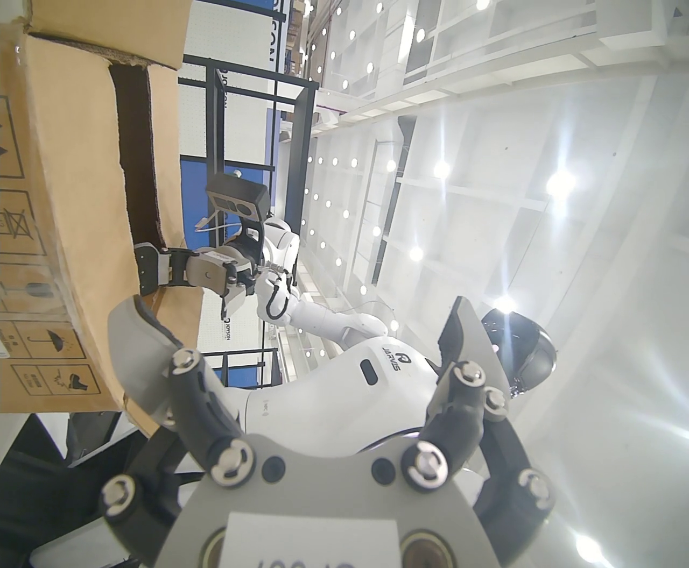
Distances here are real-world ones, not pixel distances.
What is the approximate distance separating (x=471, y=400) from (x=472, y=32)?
5.473 m

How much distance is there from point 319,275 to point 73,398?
779.3 centimetres

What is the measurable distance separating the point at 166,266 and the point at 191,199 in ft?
9.775

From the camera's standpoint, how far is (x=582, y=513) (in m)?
3.355

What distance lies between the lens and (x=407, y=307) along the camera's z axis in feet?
19.415

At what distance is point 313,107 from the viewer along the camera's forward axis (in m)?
0.902

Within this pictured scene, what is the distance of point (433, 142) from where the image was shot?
16.283 ft

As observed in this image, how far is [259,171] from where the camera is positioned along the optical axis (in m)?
2.845

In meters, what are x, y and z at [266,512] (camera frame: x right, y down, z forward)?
(-0.013, 0.045, 0.049)

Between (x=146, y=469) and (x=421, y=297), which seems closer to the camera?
(x=146, y=469)

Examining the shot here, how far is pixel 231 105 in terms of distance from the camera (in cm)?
246.8

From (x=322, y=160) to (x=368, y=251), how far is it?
3.174 m

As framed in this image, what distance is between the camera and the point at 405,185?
5.634 metres

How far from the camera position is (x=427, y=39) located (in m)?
4.062

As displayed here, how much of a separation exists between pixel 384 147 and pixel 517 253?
3656mm

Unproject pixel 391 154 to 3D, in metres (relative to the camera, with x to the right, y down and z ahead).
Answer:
(1.408, -3.031, 5.760)

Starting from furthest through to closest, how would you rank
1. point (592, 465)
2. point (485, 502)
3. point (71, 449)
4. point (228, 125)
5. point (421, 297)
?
point (421, 297) → point (592, 465) → point (228, 125) → point (71, 449) → point (485, 502)

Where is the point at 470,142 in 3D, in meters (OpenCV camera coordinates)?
(2.519, -2.609, 4.479)

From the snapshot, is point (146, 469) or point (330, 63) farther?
point (330, 63)

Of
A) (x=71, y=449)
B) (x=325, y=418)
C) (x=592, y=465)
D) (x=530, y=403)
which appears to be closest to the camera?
(x=325, y=418)

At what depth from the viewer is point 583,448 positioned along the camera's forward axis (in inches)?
139.93

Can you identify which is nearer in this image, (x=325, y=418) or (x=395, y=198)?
(x=325, y=418)

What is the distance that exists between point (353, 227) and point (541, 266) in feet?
13.670
